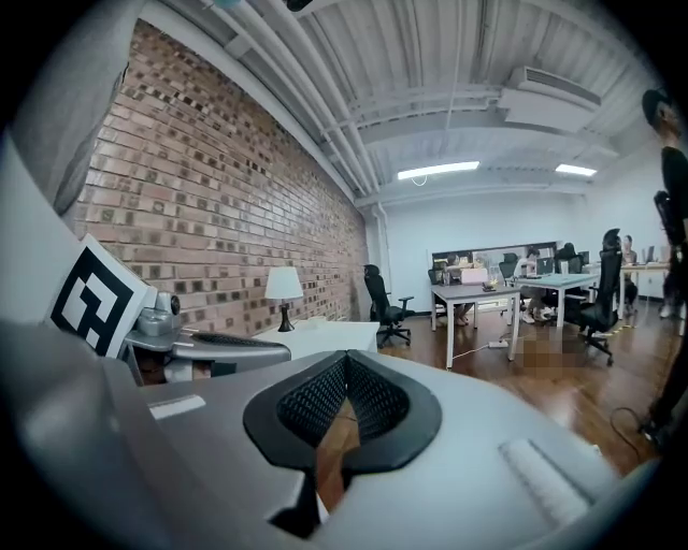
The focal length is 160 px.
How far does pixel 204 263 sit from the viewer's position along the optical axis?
0.557 metres

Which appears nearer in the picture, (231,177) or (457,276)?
(231,177)

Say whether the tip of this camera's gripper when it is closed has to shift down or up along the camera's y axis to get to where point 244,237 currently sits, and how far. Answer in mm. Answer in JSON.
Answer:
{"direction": "up", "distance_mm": 224}

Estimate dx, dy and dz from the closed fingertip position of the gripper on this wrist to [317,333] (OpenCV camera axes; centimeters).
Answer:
(-14.7, 26.7, 67.6)

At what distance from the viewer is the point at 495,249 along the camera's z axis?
8.730 ft

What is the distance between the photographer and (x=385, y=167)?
8.311 feet

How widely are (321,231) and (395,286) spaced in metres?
2.176

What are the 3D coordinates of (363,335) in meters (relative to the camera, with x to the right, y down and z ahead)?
(0.073, 0.302, 0.716)

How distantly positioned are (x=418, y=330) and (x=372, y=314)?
91.9cm

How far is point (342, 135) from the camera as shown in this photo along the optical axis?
1.404 meters

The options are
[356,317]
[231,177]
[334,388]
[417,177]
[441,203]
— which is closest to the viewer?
[334,388]

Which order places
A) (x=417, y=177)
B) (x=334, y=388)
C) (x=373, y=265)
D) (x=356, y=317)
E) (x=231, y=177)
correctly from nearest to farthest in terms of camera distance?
(x=334, y=388) < (x=231, y=177) < (x=373, y=265) < (x=356, y=317) < (x=417, y=177)

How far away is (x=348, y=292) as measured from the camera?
2.163 meters

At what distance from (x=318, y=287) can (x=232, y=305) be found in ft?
2.738

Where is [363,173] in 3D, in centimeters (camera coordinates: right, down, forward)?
(23.6, -144.8, 221.1)

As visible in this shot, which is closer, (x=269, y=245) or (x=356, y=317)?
(x=269, y=245)

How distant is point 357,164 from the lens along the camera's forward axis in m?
1.926

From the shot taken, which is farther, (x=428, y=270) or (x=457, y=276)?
(x=428, y=270)

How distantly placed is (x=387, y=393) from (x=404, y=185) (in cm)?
328.3

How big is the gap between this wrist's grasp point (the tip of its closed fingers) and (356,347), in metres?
0.549

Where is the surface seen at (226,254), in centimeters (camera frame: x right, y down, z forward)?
(-57.3, -7.7, 65.9)

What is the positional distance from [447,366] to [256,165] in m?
2.309

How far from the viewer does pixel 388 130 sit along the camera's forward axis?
1.610m

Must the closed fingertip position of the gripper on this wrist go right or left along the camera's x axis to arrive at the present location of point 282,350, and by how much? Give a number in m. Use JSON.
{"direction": "left", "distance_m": 0.051}

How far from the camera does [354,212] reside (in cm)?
287.2

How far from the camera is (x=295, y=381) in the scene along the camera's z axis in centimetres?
6.6

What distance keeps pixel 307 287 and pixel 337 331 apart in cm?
57.2
